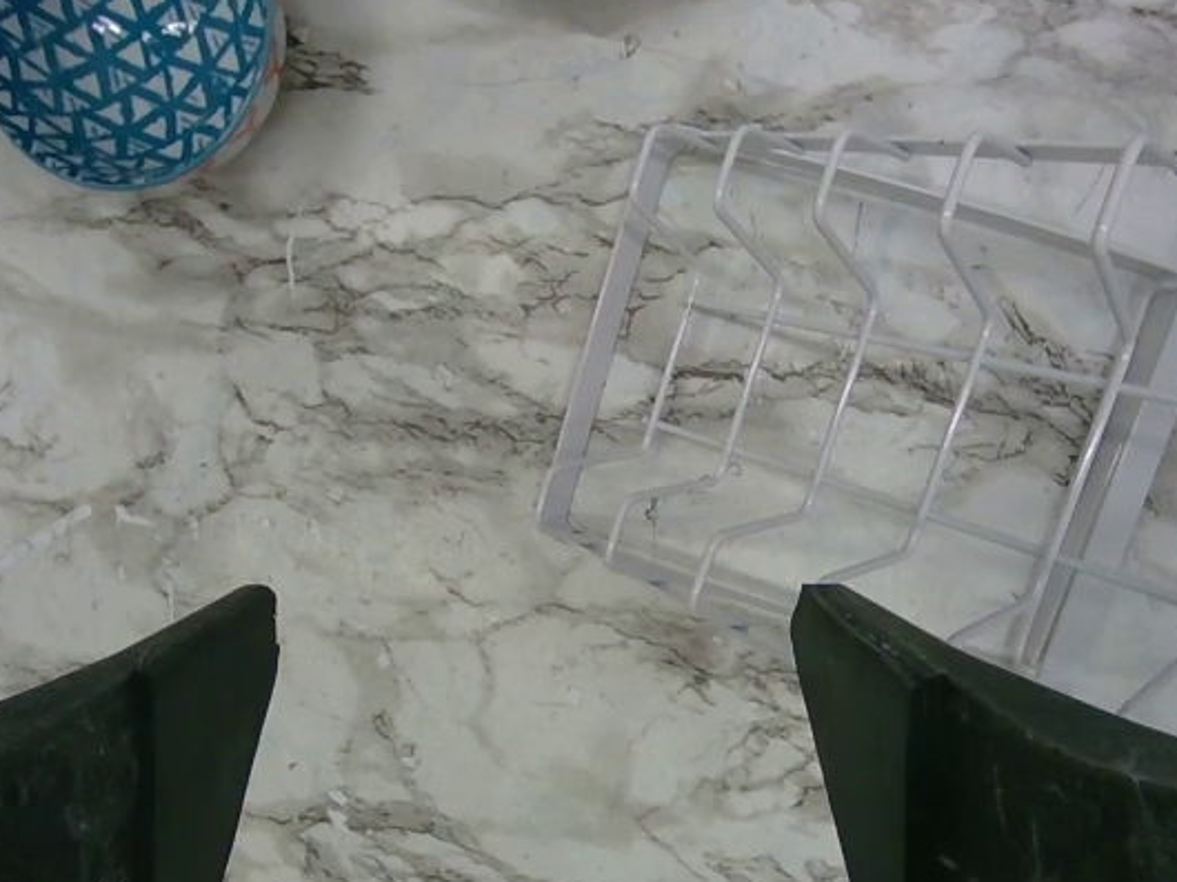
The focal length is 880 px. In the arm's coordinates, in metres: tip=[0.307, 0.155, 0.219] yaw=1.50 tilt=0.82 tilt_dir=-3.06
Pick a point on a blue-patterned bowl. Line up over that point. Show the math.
Blue-patterned bowl: pixel (118, 63)
Where the gripper would land: (628, 497)
Error right in the picture ~ -0.174 m
Error up in the picture ~ 0.157 m
Picture right, in the arm's axes = (cos(yaw), sin(yaw)) = (cos(1.50), sin(1.50)) = (0.071, 0.997)
Picture up, in the arm's axes = (-sin(yaw), cos(yaw)) = (-0.997, 0.071)
Move = error right * picture right + error up * picture up = -0.174 * (0.071, 0.997) + 0.157 * (-0.997, 0.071) = (-0.169, -0.162) m
New position = tip + move = (0.307, 0.155) + (-0.169, -0.162) = (0.138, -0.007) m
Length of the move = sqrt((-0.169)**2 + (-0.162)**2) = 0.234 m
Lined up before moving (within 0.02 m)? 0.234 >= 0.02, so no
